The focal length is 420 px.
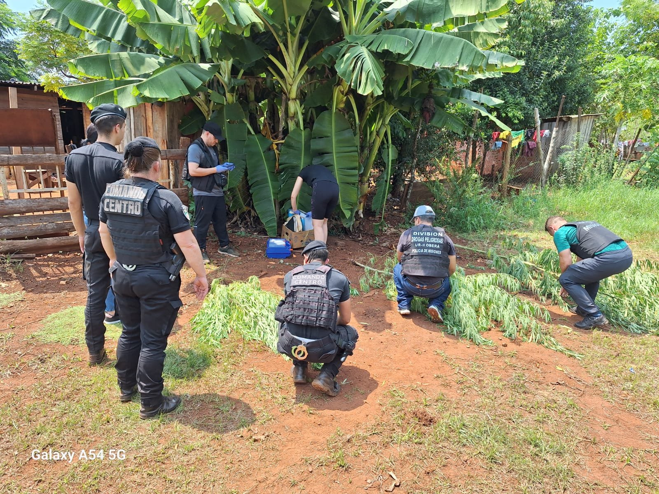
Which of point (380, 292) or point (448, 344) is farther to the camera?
point (380, 292)

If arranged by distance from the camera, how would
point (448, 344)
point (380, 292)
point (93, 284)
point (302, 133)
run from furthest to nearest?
point (302, 133)
point (380, 292)
point (448, 344)
point (93, 284)

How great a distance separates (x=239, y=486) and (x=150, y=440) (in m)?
0.77

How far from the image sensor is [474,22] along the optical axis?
22.2 feet

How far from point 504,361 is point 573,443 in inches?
45.7

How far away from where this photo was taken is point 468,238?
28.4ft

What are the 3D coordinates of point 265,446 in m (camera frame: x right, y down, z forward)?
(-0.45, 1.41, 2.99)

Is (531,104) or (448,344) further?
(531,104)

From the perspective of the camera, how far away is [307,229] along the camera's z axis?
729 centimetres

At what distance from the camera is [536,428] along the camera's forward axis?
3.24 meters

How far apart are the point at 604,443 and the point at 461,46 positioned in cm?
509

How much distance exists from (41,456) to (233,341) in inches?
71.7

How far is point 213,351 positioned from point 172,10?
5.68 m

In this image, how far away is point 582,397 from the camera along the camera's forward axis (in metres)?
3.70

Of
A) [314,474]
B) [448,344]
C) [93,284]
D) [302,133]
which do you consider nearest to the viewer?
[314,474]

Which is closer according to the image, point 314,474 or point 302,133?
point 314,474

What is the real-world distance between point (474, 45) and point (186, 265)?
18.4ft

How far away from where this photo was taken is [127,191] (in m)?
2.86

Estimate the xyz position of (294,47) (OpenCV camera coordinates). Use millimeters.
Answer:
(-560, -3202, 6801)

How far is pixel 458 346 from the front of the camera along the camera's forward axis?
448cm

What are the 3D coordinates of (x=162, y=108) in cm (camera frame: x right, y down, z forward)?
(-304, -252, 768)

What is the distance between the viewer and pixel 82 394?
11.2 feet

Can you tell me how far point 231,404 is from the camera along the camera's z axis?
341 cm
